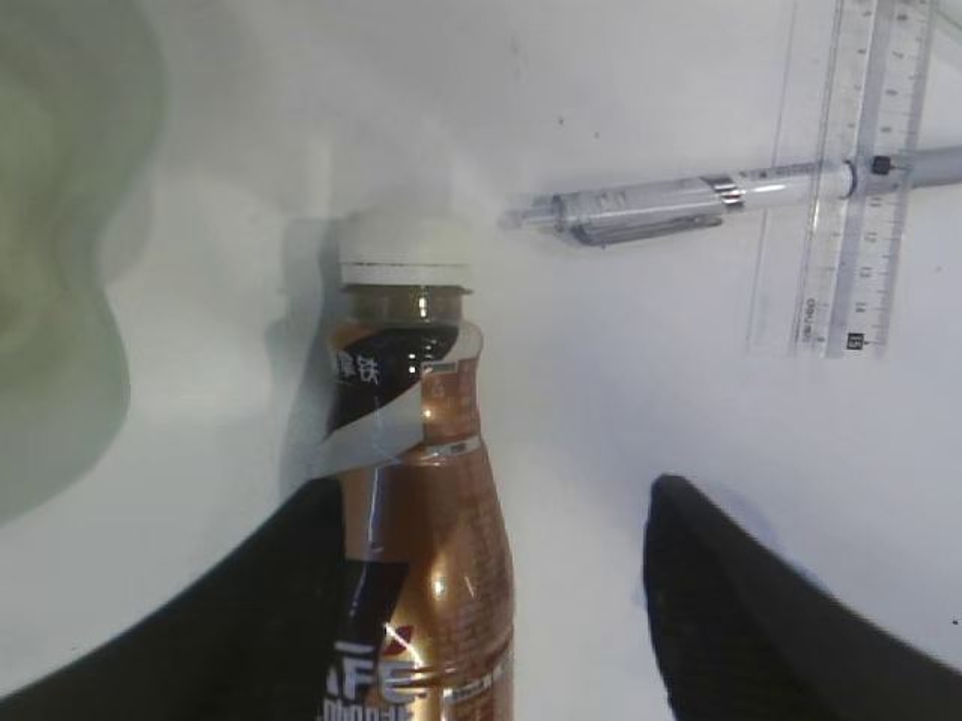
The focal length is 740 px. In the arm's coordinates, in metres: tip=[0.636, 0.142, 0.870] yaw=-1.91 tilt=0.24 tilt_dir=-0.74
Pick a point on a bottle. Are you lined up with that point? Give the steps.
Bottle: at (426, 624)
Going straight down, the gripper lands at: (471, 436)
Error right in the image ≈ -0.011 m
Error up in the image ≈ -0.038 m
Image right, in the arm's axes = (cos(yaw), sin(yaw)) = (cos(-1.91), sin(-1.91)) = (-0.333, -0.943)
Image up, in the arm's axes = (-sin(yaw), cos(yaw)) = (0.943, -0.333)
Move = error right × image right + error up × image up = -0.011 × (-0.333, -0.943) + (-0.038) × (0.943, -0.333) = (-0.032, 0.023) m
New position = tip + move = (0.636, 0.142) + (-0.032, 0.023) = (0.604, 0.165) m
Distance to move = √((-0.032)² + 0.023²) = 0.039 m
Lined up (within 0.02 m)? 0.039 ≥ 0.02, so no
